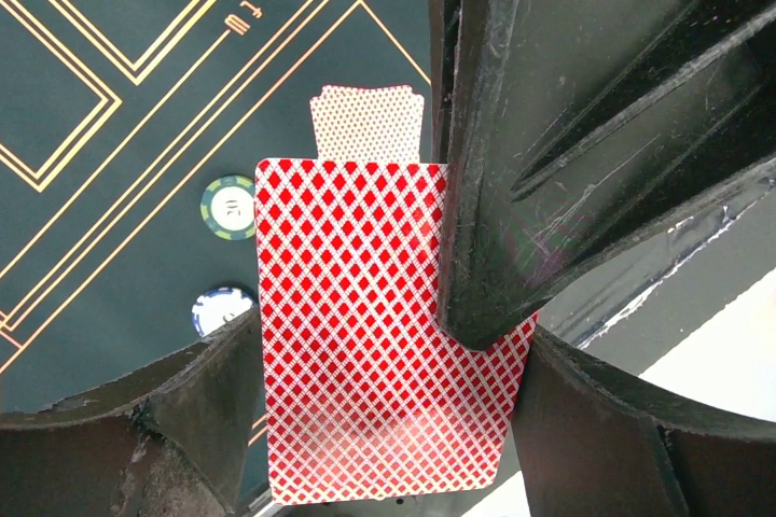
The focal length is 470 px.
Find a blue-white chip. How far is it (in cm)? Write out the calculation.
Pixel: (225, 302)
Endpoints: (193, 321), (242, 292)
Apparent span = √((242 - 193)² + (321 - 292)²) = 57 px
Real span ≈ 3.8 cm
Depth = focal length · real span / apparent span = 470 · 3.8 / 57 = 31.3 cm
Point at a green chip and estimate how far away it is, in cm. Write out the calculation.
Pixel: (229, 196)
Endpoints: (226, 177), (228, 239)
Apparent span = √((228 - 226)² + (239 - 177)²) = 62 px
Real span ≈ 3.9 cm
Depth = focal length · real span / apparent span = 470 · 3.9 / 62 = 29.6 cm
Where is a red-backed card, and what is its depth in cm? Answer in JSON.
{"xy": [390, 403], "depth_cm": 11.7}
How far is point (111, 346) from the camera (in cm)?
31.5
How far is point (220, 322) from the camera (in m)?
0.304
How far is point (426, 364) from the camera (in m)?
0.113
